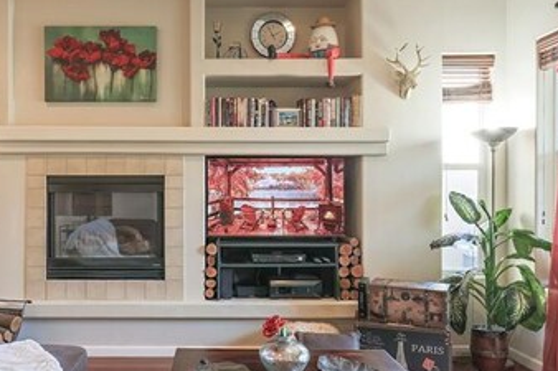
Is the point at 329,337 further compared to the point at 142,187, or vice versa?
the point at 142,187

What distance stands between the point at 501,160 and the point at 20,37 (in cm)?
380

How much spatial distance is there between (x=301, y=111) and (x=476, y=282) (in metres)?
1.75

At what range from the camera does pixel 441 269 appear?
13.5ft

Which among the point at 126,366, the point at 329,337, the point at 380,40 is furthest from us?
the point at 380,40

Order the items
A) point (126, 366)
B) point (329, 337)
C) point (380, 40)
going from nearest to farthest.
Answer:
point (329, 337) < point (126, 366) < point (380, 40)

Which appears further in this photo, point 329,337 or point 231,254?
point 231,254

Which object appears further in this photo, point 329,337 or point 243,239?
point 243,239

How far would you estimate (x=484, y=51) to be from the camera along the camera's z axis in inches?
165

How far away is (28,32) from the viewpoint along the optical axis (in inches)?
147

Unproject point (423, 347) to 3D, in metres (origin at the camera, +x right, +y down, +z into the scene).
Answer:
(0.88, 1.02, 3.37)

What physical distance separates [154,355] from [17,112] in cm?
213

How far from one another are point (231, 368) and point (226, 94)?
8.27ft

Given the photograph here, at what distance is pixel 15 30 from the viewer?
3.71m

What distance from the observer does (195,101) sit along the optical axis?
383 centimetres

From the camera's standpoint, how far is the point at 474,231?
4209 mm

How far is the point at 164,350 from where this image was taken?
3753mm

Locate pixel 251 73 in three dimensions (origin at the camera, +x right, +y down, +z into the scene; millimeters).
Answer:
(-226, -846, 3911)

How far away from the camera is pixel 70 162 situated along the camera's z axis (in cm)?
369

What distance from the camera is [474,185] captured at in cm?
430

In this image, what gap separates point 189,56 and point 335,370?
261 cm

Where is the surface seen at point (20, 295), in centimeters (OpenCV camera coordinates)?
(-195, 84, 359)

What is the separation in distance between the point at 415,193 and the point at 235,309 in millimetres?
1621
